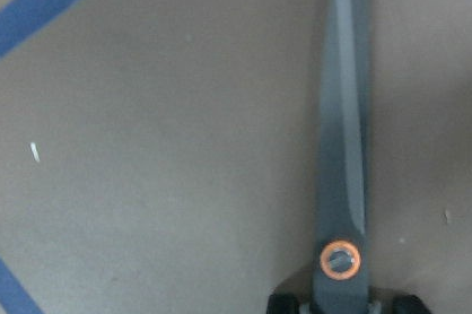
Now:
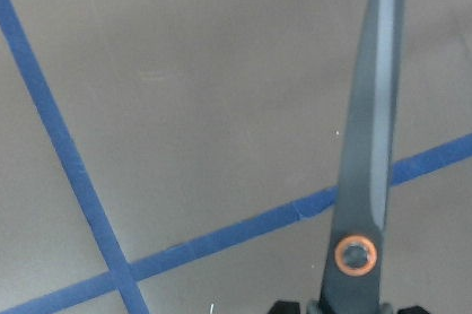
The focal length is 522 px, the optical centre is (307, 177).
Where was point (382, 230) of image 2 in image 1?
moved
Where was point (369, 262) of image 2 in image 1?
moved
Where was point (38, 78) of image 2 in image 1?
out of view
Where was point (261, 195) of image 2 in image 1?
out of view
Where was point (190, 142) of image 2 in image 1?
out of view
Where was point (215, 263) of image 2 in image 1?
[25, 66]
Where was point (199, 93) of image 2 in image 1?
out of view
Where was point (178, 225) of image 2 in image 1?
out of view
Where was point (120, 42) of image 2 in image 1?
out of view
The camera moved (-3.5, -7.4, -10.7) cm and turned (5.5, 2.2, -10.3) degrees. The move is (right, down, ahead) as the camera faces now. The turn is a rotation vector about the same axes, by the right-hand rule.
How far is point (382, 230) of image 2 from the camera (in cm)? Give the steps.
Same point in image 1: it moved, so can't triangulate
Estimated depth: about 13.4 cm
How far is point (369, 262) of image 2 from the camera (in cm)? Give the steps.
Same point in image 1: it moved, so can't triangulate
Estimated depth: about 13.3 cm
